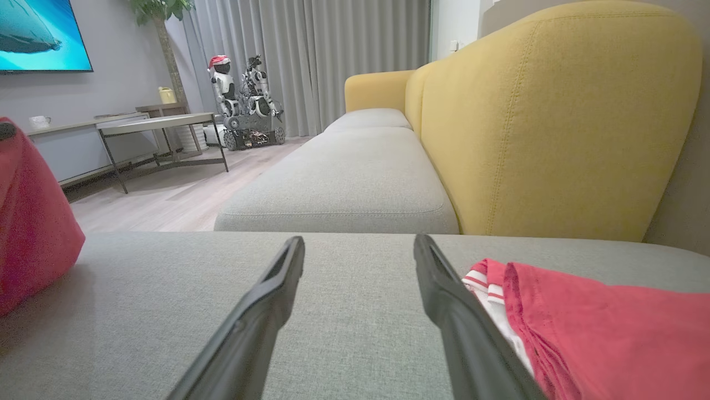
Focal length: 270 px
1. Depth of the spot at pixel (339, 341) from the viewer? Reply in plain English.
Along the camera's viewing axis, the spot at pixel (339, 341) is 22.0 cm out.
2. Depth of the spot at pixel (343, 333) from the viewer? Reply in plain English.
Along the camera's viewing axis, the spot at pixel (343, 333) is 22.7 cm out.
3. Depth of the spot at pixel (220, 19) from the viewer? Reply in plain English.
Along the camera's viewing axis, the spot at pixel (220, 19) is 323.4 cm out.
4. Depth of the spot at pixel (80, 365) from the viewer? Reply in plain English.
Along the camera's viewing axis, the spot at pixel (80, 365) is 21.5 cm out.
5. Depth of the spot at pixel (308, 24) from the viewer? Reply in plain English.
Along the camera's viewing axis, the spot at pixel (308, 24) is 317.4 cm out.
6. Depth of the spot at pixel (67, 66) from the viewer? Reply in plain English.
Along the camera's viewing axis, the spot at pixel (67, 66) is 196.6 cm out.
